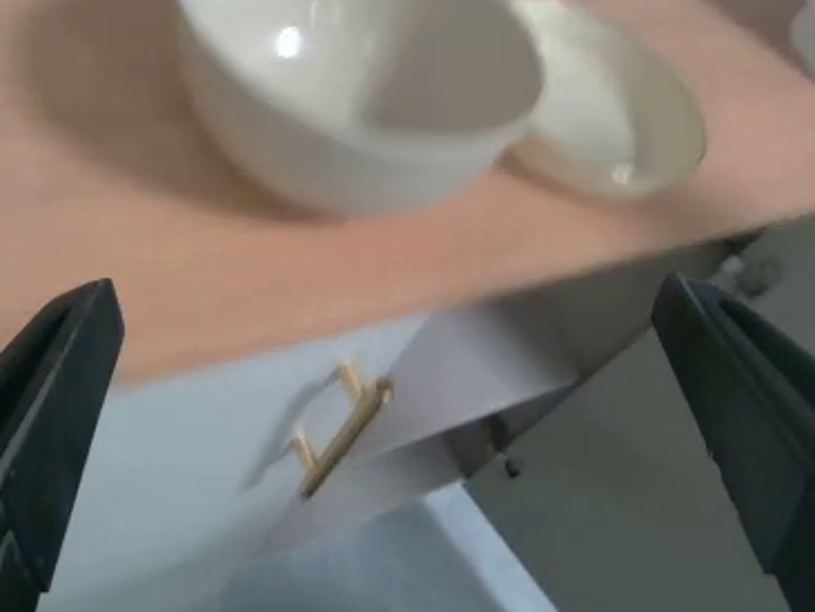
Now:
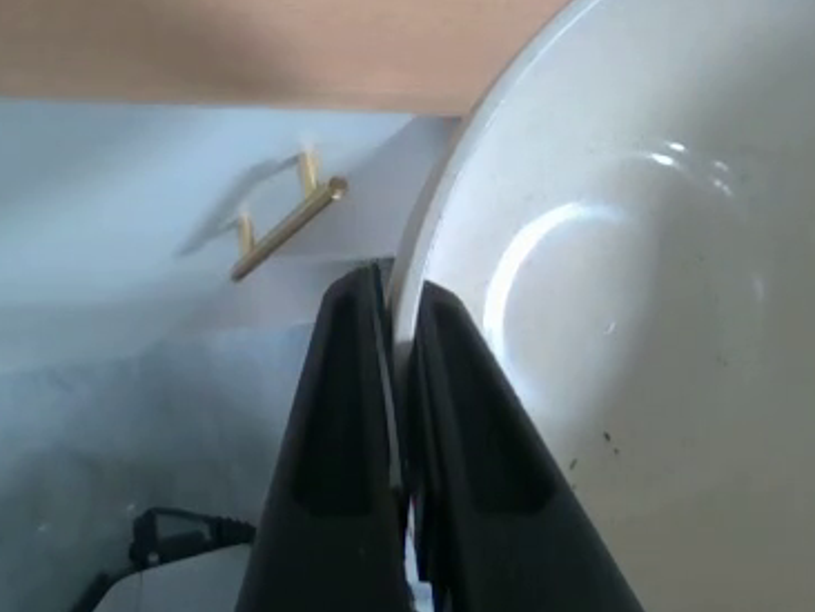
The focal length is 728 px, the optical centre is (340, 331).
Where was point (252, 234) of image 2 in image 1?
[312, 451]
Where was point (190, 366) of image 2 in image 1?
[273, 590]
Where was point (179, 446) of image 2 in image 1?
out of view
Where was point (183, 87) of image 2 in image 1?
[231, 347]
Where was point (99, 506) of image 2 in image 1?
out of view
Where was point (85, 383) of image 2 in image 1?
out of view
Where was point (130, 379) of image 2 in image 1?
out of view
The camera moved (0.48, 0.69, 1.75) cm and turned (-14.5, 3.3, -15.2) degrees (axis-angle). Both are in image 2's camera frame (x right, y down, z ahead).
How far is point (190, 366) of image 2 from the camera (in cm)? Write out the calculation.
Same point in image 1: (273, 590)
Lens distortion: small
Corrected for the turn = (273, 590) rotated by (14.5, -3.3, 15.2) degrees = (196, 369)
Disparity in x = 196 − 190 = 6 px, too small to triangulate
Depth ≈ 98.8 cm
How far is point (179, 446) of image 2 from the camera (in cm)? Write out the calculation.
Same point in image 1: out of view, so can't triangulate
Depth ≈ 97.1 cm
